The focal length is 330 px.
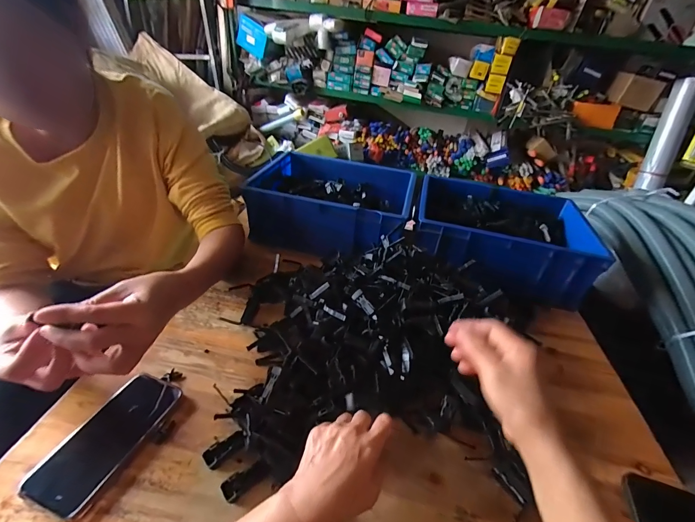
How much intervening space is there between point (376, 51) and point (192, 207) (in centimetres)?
148.9

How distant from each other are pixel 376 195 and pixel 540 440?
0.630m

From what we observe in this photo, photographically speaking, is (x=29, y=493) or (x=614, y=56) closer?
(x=29, y=493)

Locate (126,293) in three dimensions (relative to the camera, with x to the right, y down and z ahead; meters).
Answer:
(-0.243, 0.035, 0.366)

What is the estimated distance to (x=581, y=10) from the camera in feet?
4.501

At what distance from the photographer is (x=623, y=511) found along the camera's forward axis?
360 millimetres

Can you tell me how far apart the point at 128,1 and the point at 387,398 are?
2.266 m

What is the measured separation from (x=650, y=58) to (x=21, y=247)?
92.96 inches

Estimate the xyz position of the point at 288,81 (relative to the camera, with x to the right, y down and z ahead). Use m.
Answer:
(-0.321, -0.978, 1.817)

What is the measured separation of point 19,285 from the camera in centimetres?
53.6

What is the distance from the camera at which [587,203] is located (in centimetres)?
89.5

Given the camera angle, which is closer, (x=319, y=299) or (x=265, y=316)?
(x=319, y=299)

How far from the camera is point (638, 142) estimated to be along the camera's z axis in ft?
5.211

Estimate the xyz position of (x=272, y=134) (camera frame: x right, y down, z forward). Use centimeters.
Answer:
(-37.5, -62.8, 165.5)

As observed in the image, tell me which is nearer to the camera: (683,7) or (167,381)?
(167,381)

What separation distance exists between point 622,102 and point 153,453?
2.105m

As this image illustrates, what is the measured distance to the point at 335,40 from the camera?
5.457 feet

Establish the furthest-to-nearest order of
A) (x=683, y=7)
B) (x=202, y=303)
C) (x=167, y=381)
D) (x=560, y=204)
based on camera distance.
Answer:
(x=683, y=7)
(x=560, y=204)
(x=202, y=303)
(x=167, y=381)

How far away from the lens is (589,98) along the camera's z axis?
1555 mm

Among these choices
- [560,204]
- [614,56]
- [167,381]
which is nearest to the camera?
[167,381]

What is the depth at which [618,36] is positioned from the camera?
143.3cm

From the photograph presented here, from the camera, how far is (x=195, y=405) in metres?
0.412

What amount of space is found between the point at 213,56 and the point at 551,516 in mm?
2160
